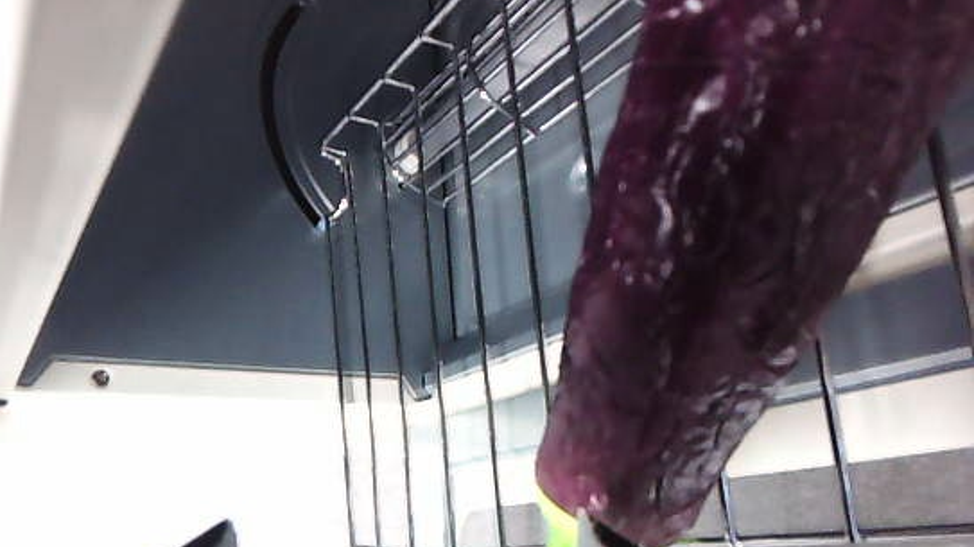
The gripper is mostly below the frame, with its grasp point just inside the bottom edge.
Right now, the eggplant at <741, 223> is 6.9 cm from the gripper tips.
